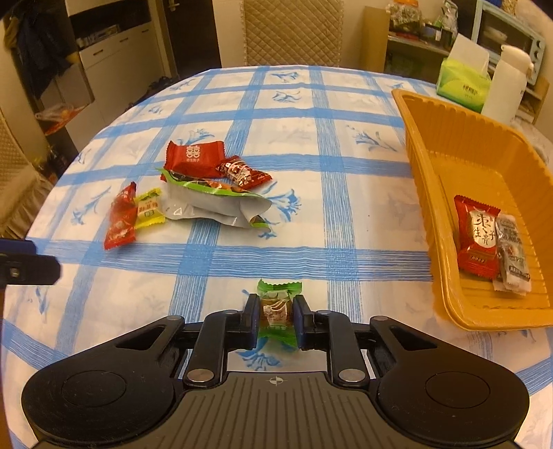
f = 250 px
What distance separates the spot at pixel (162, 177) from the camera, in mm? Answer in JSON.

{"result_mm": 235}

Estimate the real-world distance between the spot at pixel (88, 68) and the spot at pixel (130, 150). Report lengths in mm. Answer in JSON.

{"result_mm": 2068}

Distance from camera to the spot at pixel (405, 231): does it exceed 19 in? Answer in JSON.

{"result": false}

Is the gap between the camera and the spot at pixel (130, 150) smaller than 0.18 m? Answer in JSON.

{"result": false}

